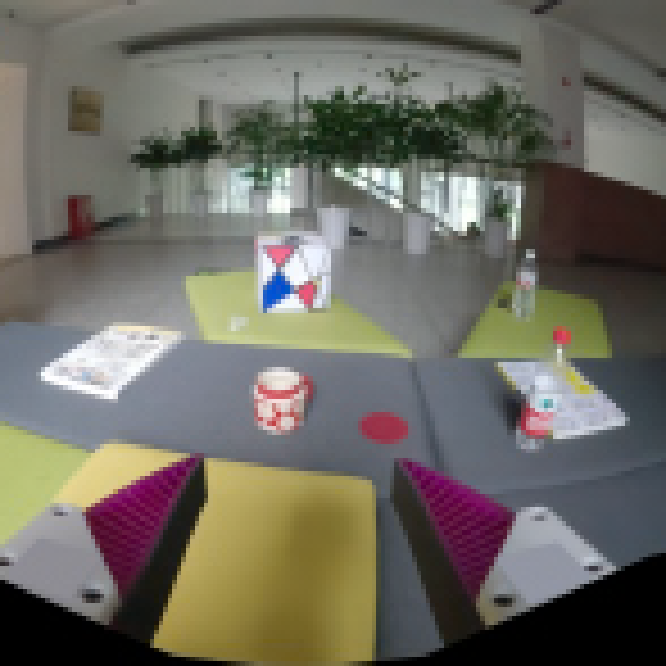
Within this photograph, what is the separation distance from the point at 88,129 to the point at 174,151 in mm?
1584

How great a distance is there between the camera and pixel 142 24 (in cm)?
351.9

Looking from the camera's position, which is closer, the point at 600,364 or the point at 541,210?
the point at 600,364

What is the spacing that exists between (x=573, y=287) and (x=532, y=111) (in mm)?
1874

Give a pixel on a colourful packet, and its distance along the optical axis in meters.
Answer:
(568, 396), 0.803 meters

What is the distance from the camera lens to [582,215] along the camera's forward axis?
4040 mm

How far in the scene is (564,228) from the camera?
406.2 cm

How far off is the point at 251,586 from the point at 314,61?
7513 millimetres

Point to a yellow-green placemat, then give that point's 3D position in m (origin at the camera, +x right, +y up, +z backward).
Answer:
(274, 568), at (-0.064, -0.286, -0.414)

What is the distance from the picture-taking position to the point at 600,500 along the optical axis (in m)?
0.520

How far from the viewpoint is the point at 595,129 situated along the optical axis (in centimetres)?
609.5

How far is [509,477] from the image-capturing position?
1.955 ft

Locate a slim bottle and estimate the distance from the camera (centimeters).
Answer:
(523, 278), 125.1 centimeters

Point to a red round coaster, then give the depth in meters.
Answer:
[382,419], 0.754 meters

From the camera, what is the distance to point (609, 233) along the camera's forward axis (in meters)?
4.134

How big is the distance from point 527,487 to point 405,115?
383.7 centimetres

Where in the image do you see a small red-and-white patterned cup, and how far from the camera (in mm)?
(283, 396), 671 mm

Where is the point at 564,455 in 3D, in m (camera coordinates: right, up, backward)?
(0.448, -0.239, -0.640)

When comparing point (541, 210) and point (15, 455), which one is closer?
point (15, 455)

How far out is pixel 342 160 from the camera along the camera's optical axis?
3.683 meters

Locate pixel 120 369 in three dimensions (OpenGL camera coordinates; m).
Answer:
(-0.495, -0.091, -0.833)

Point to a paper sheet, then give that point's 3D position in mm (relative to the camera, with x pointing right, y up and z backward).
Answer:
(111, 360), at (-544, -73, -869)
